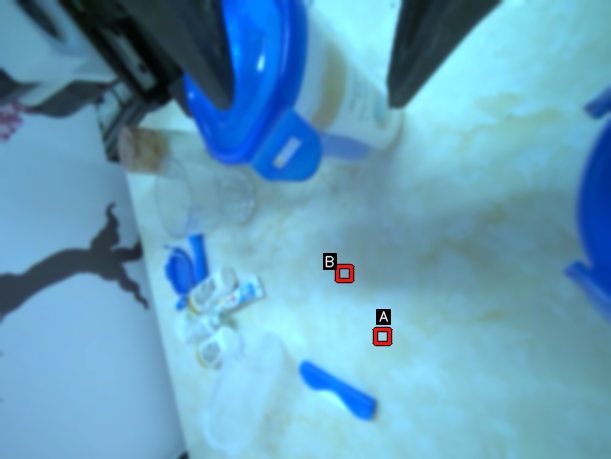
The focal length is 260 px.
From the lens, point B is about 0.269 m away.
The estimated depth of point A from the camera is 0.248 m.
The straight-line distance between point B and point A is 0.069 m.
